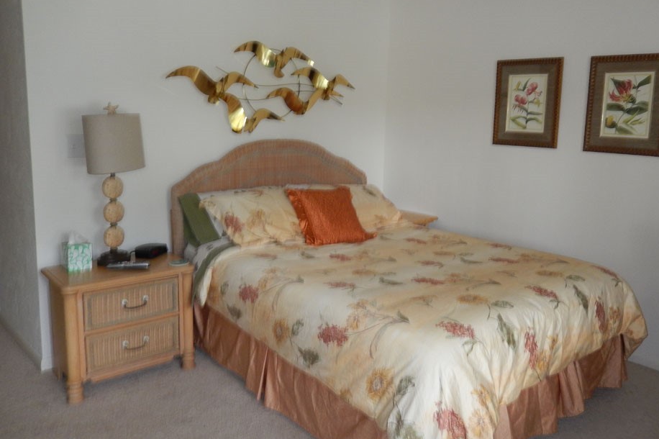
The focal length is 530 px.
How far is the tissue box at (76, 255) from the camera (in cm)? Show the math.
Edges: (77, 242), (77, 273)
True size ≈ 16.0 cm
Apparent size = 273 - 242 = 31 px
Depth = focal length × true size / apparent size = 530 × 16.0 / 31 = 273.5 cm
